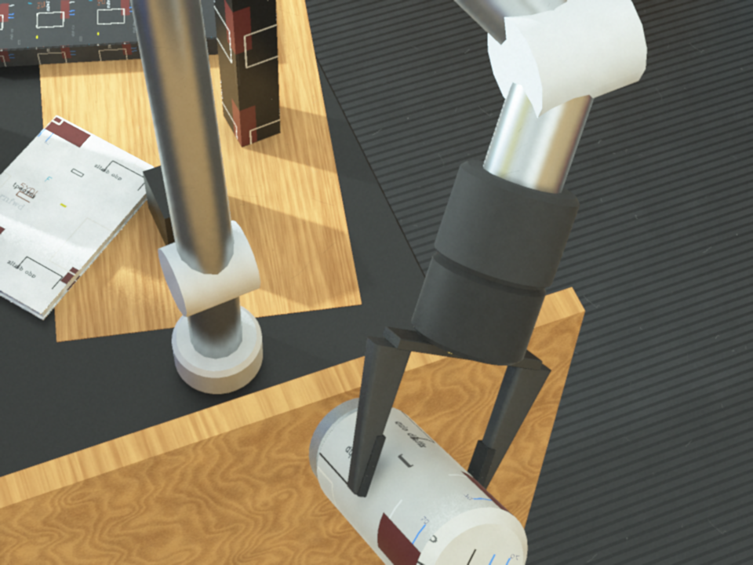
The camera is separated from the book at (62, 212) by 1.34 m.
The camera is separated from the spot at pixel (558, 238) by 0.78 m.
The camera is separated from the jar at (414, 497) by 0.79 m.
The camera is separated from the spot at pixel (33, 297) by 1.29 m.
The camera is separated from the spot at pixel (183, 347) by 1.24 m.
